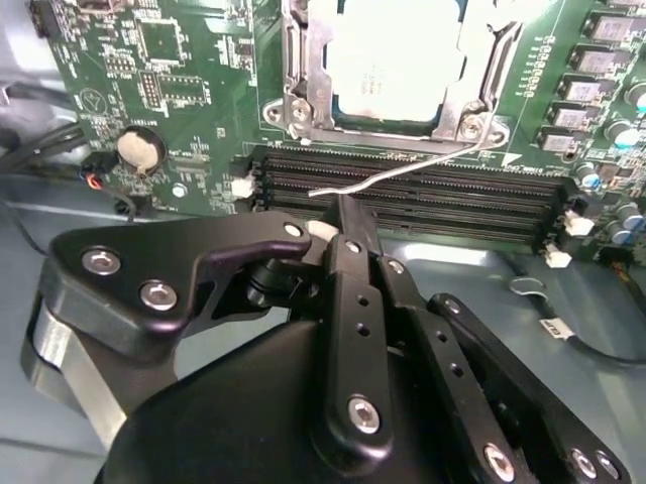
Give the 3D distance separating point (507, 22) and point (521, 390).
120 mm
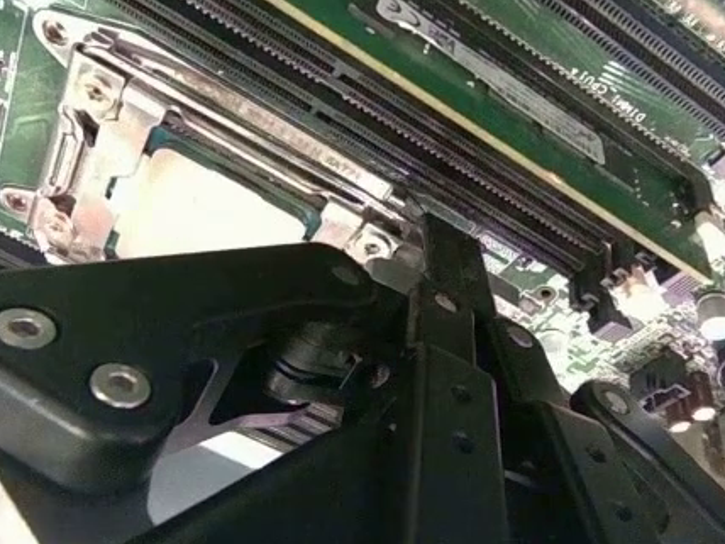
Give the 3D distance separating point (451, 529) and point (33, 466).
43 mm
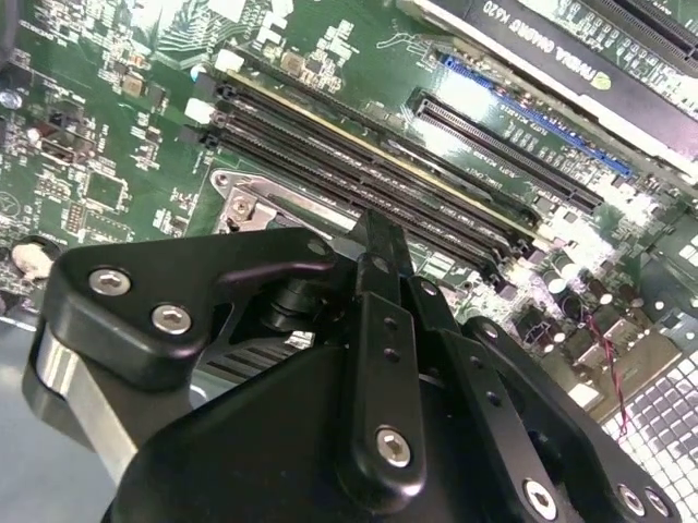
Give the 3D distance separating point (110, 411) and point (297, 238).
59 mm
